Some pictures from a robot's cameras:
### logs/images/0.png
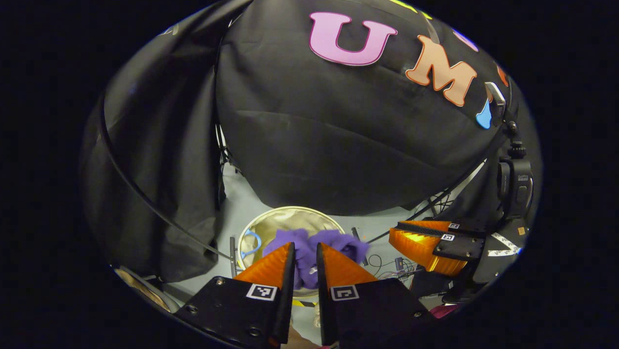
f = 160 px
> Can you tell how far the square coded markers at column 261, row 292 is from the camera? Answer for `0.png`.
0.060 m
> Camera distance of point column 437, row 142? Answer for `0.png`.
0.479 m
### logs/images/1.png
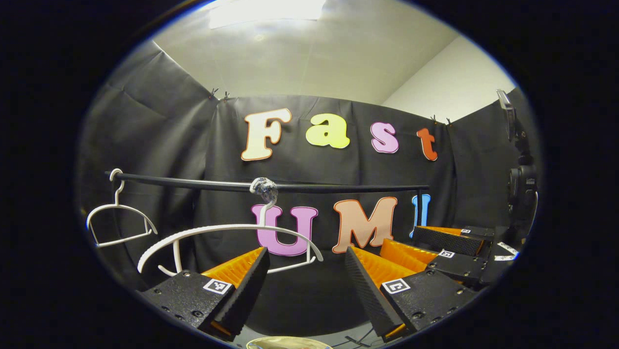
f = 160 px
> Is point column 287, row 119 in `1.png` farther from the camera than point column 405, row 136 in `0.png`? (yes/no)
yes
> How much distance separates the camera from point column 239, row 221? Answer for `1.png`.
0.617 m
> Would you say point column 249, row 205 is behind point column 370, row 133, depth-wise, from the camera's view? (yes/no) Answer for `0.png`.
yes
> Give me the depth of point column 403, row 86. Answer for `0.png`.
0.366 m
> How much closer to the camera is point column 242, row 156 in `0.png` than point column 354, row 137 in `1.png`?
0.141 m
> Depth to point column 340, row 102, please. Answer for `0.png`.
0.442 m
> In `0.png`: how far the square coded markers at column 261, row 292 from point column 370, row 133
0.556 m
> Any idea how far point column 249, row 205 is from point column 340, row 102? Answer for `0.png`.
0.669 m
